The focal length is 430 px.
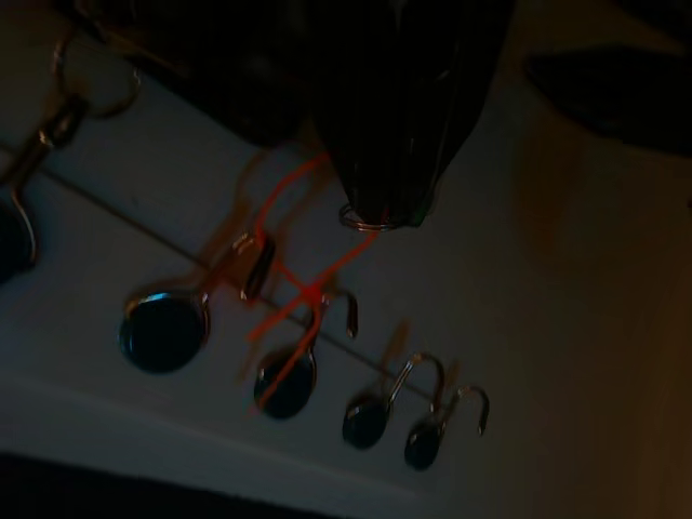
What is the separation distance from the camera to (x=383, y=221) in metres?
0.098

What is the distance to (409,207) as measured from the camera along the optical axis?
0.092 metres

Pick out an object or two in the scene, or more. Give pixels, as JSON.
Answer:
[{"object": "keys", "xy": [366, 226]}]
